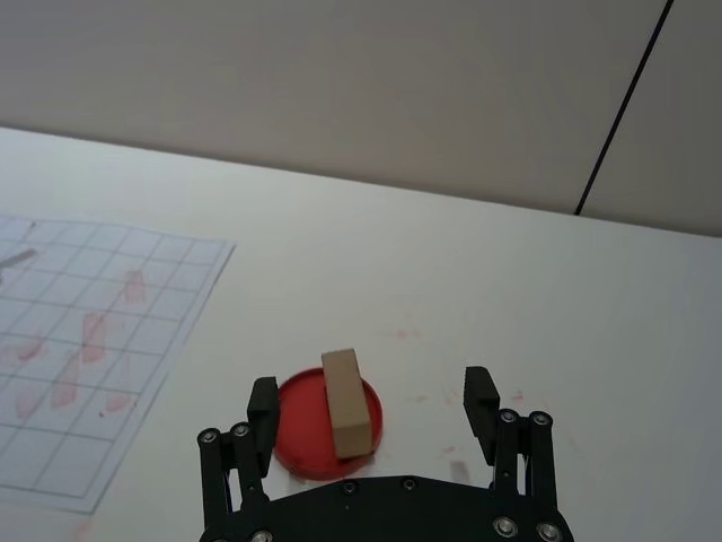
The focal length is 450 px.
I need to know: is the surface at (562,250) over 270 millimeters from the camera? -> yes
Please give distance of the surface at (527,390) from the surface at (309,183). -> about 268 millimeters
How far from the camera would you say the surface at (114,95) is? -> about 431 millimeters
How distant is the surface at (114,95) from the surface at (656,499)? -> about 545 millimeters
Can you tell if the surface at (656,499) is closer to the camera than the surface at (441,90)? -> yes
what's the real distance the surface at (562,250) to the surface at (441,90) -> about 176 millimeters
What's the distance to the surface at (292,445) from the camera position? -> about 259 millimeters
